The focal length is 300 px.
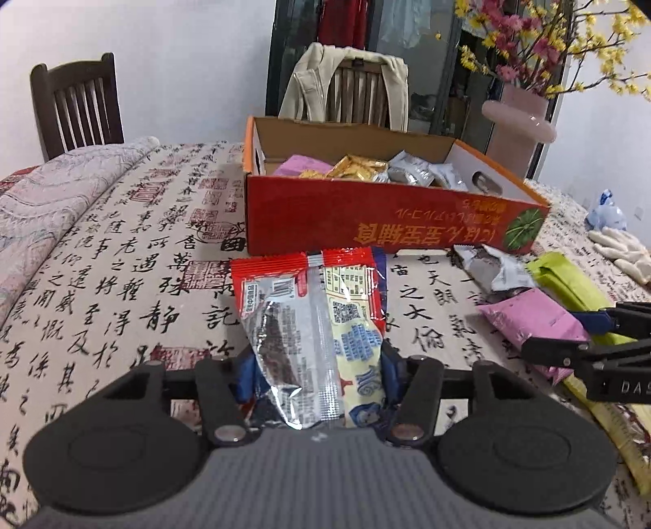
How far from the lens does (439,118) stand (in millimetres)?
1778

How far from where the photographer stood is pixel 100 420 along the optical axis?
0.168 ft

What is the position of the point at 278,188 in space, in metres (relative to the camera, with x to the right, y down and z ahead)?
(-0.028, -0.055, 0.201)

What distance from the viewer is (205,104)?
1.405 m

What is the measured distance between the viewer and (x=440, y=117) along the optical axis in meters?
1.773

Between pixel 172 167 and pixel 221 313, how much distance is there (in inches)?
11.39

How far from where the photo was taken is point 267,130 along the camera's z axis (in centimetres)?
37.3

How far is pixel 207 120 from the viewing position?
1463mm

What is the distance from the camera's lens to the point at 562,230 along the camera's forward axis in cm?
39.1

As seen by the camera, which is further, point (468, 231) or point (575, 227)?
point (575, 227)

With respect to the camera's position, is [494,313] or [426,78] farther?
[426,78]

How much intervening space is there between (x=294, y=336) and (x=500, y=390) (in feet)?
0.292

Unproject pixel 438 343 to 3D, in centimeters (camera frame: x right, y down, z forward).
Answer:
(7.9, 4.9, 18.8)

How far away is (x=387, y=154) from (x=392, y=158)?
10mm

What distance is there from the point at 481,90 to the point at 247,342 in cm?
390.3

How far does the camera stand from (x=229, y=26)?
1174mm

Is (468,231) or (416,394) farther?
(468,231)

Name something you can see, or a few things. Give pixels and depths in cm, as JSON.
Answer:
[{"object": "tablecloth", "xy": [121, 265], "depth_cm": 20.9}, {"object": "red-and-silver snack packet", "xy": [313, 326], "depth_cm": 13.9}]
